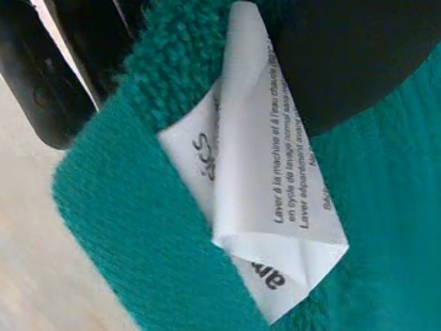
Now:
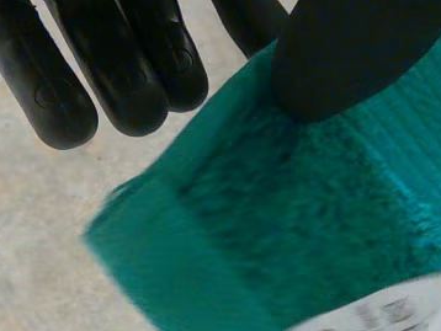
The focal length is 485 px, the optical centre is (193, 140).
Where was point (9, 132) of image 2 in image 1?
out of view
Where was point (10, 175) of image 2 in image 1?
out of view
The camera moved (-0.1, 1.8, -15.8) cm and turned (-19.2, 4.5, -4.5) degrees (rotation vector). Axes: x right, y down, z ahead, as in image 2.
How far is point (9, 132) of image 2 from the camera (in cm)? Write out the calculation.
Match in image 1: out of view, so can't triangulate
Depth ~ 70.1 cm
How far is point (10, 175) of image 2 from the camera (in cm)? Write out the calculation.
Match in image 1: out of view, so can't triangulate
Depth ~ 69.9 cm
